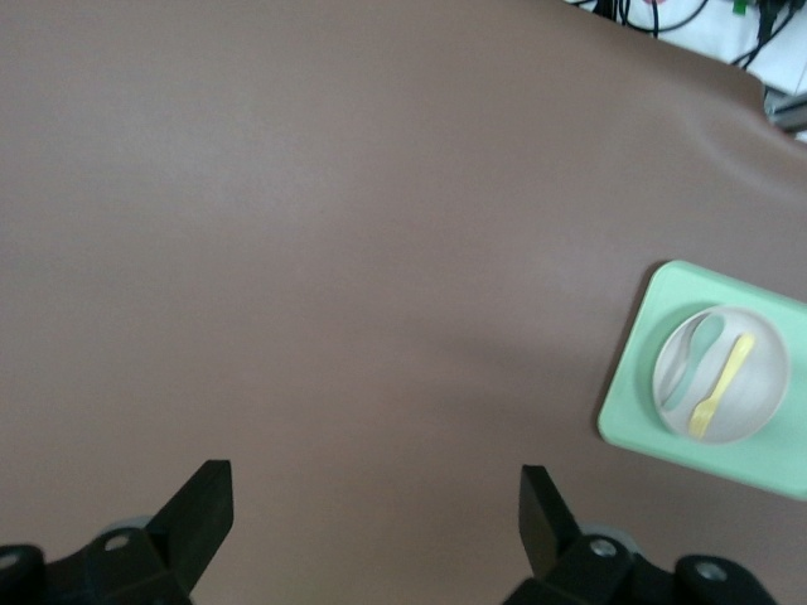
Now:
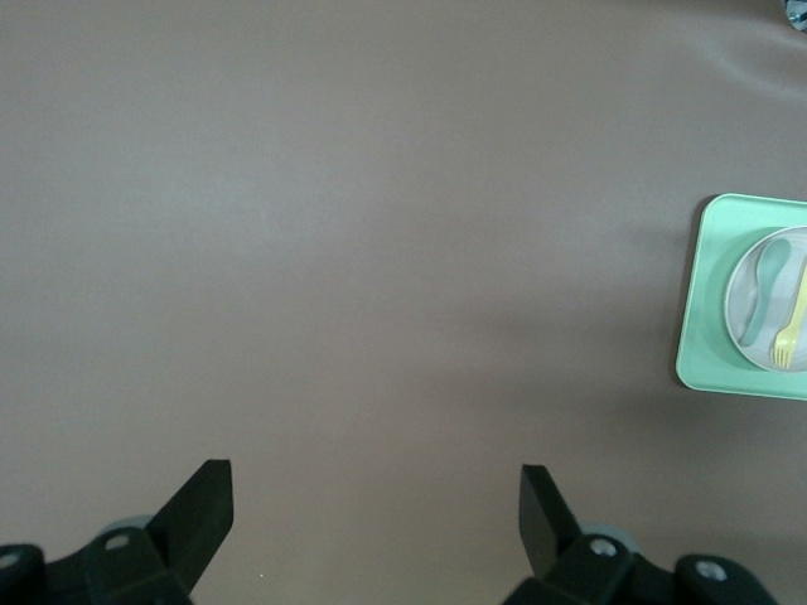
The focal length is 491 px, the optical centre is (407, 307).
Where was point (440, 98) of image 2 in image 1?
[424, 108]
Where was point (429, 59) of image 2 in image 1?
[421, 66]
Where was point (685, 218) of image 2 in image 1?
[635, 277]
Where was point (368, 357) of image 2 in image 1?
[300, 350]
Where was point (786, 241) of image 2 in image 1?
[722, 318]
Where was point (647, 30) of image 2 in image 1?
[636, 88]
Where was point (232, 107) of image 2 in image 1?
[210, 67]
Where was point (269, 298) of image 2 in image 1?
[209, 270]
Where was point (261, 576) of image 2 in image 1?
hidden
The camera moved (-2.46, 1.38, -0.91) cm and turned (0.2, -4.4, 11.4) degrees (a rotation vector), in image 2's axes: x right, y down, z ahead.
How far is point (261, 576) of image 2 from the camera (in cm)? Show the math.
Same point in image 1: hidden, so can't triangulate
Depth ≈ 66.8 cm
